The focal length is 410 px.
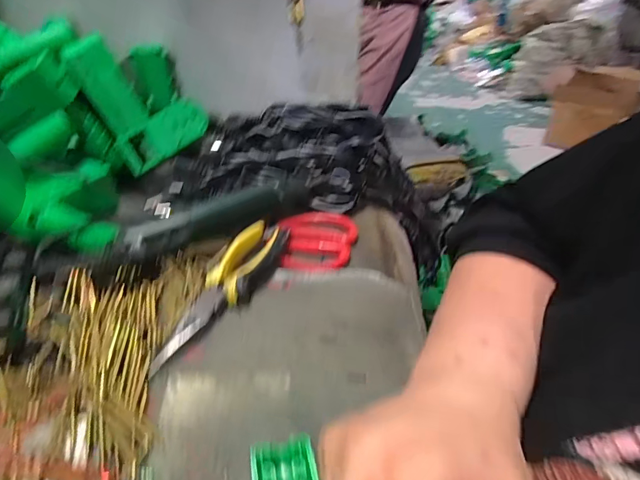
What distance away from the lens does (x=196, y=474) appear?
23.4 centimetres

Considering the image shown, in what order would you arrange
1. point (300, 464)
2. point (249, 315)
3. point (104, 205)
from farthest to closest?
point (104, 205), point (249, 315), point (300, 464)

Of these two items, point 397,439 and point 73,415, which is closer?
point 397,439

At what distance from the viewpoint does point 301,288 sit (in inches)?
14.54

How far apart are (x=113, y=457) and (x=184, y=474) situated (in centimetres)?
4.6

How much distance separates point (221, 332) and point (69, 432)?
0.122 metres

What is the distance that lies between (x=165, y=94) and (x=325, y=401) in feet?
1.649

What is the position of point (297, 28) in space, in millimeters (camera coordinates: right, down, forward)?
(-32, -291, 563)

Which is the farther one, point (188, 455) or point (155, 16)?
point (155, 16)

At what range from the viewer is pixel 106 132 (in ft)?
1.621

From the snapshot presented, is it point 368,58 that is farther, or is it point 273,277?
point 368,58

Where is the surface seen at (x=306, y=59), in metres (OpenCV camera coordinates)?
(-0.021, -0.265, 0.602)

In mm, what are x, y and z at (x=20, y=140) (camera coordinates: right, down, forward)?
(-328, -109, 421)

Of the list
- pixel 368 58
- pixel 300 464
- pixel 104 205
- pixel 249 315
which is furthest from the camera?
pixel 368 58

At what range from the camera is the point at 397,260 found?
0.426 m

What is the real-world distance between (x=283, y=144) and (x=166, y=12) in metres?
0.257

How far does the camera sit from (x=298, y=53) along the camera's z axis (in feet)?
1.940

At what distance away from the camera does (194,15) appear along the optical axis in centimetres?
57.2

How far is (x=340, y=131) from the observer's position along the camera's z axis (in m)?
0.588

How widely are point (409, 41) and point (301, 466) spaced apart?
4.711 ft

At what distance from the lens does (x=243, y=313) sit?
1.138 ft

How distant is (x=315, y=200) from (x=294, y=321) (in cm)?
19.6

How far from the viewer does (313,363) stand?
1.001 feet
